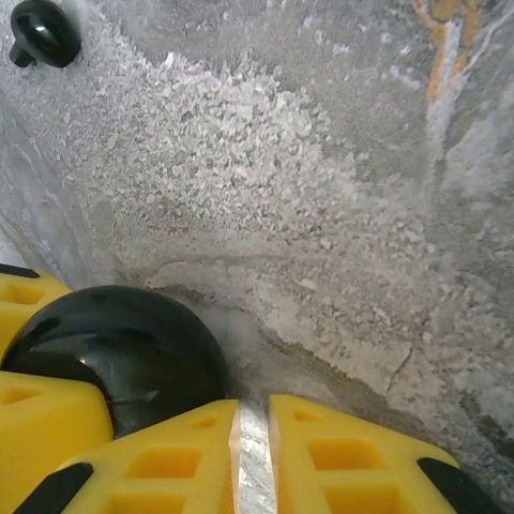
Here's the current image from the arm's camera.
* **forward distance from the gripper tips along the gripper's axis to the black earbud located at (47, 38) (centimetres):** 5
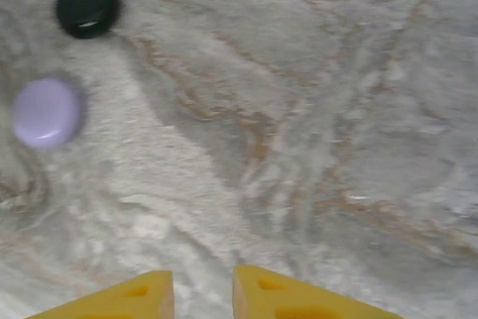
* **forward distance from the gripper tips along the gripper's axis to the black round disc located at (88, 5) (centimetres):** 22
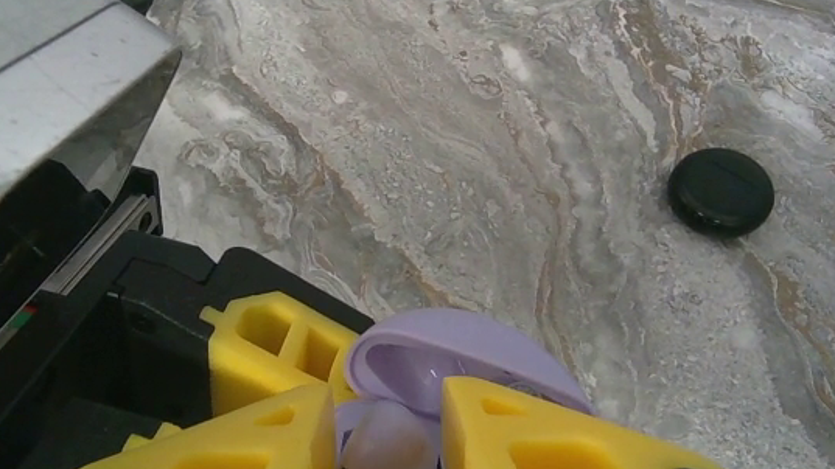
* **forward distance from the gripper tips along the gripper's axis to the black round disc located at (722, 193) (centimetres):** 20
